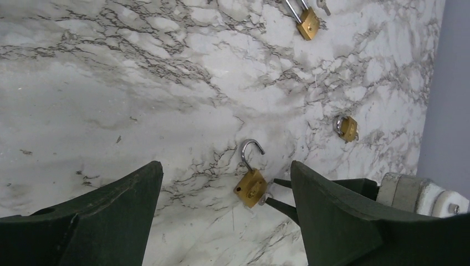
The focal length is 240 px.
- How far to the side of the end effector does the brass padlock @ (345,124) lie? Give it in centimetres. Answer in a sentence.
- The TCP must translate sideways to align with the brass padlock @ (345,124), by 18.7 centimetres right.
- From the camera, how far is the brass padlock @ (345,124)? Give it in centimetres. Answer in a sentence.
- In camera coordinates, the brass padlock @ (345,124) has a depth of 39.6 centimetres.
